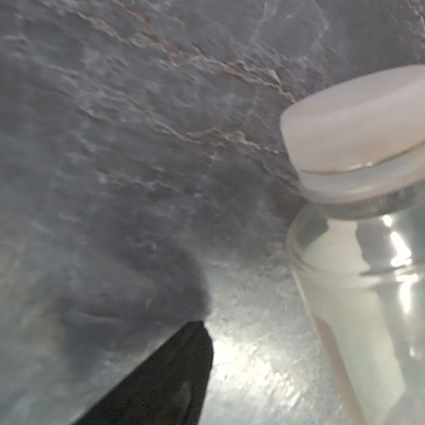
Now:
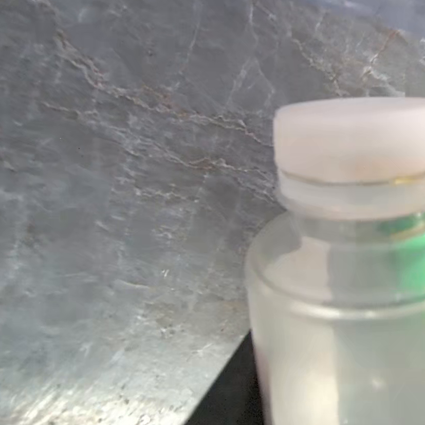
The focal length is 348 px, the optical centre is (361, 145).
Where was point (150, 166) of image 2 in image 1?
[122, 137]
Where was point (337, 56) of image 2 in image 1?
out of view
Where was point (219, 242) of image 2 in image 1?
[230, 256]
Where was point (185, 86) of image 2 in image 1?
[183, 5]
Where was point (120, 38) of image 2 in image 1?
out of view
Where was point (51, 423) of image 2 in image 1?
out of view
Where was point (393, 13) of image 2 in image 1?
out of view
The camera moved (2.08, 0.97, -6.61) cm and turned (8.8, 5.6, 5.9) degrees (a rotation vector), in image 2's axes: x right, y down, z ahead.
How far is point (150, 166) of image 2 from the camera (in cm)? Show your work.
Same point in image 1: (122, 137)
Lens distortion: small
With the camera's turn undone = (122, 137) rotated by (-8.8, -5.6, -5.9) degrees = (68, 221)
Shift in x = 68 - 150 = -82 px
Pixels from centre = 68 - 361 = -293 px
Depth = (focal length * move right - pixels from centre * move ahead) / shift = (348 * 2.08 - (-293) * (-6.61)) / (-82) = (723.84 - 1936.73) / (-82) = -1212.89 / (-82) = 14.8 cm
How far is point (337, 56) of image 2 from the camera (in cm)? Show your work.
Same point in image 1: out of view, so can't triangulate
Depth ≈ 19.9 cm
